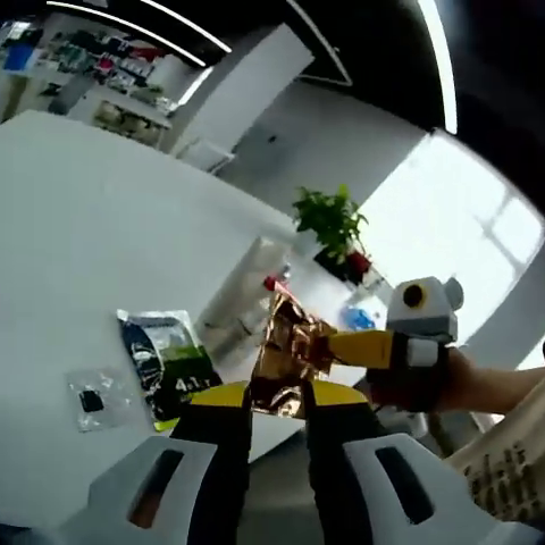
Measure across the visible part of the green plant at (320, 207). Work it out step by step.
True size ~ 34.9 cm
Opposite edges: (299, 190), (358, 237)
Size in pixels = sqrt((358 - 299)**2 + (237 - 190)**2) = 75 px
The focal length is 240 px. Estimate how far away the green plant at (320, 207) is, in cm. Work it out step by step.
Distance from the camera = focal length * true size / size in pixels = 240 * 34.9 / 75 = 111.7 cm
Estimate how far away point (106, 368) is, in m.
0.205
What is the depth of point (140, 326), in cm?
27.7
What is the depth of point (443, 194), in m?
1.862
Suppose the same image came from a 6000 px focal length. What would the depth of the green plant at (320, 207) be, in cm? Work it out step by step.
Distance from the camera = focal length * true size / size in pixels = 6000 * 34.9 / 75 = 2792.0 cm
